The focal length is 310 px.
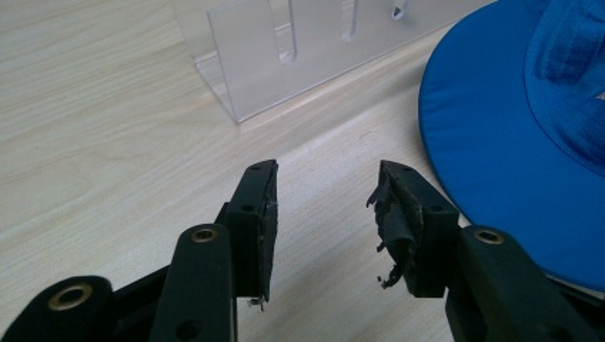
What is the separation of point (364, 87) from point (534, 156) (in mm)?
99

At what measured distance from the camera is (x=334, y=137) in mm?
174

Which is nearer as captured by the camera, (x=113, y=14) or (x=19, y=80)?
(x=19, y=80)

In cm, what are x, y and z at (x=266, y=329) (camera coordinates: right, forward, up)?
(-1.4, 12.2, -6.3)

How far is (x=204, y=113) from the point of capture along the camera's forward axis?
0.606 feet

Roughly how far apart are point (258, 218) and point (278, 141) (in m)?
0.10

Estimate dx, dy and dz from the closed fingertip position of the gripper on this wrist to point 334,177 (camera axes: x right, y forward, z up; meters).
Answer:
(0.007, 0.046, 0.004)

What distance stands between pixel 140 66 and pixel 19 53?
9.1 centimetres

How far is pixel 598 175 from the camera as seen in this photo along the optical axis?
0.15 metres

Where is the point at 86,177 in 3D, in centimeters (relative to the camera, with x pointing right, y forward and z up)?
(-11.4, 16.1, -0.3)

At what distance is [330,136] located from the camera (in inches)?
6.87

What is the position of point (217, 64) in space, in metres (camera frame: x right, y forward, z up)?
(-0.057, 0.206, 0.071)

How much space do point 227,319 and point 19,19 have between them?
31.5 cm

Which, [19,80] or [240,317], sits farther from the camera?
[19,80]

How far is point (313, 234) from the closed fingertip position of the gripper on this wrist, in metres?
0.04

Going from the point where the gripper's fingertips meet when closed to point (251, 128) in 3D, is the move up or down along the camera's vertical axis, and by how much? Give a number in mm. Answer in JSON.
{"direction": "up", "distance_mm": 32}

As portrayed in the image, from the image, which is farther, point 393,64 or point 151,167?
point 393,64

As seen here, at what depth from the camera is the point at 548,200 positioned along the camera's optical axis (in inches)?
5.82

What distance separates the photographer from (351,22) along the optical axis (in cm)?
17.0

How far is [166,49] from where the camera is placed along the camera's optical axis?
0.715 ft

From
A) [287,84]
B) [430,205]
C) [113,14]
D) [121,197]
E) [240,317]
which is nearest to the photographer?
[430,205]

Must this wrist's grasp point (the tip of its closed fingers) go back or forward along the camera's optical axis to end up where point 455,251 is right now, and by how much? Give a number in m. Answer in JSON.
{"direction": "back", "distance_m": 0.040}

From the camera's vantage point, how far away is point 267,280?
8.4cm

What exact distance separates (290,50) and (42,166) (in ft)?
0.48

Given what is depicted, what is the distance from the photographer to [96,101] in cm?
19.1

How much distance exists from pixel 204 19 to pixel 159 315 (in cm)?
18.7

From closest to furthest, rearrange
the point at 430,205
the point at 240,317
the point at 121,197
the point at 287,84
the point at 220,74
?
the point at 430,205, the point at 240,317, the point at 121,197, the point at 287,84, the point at 220,74
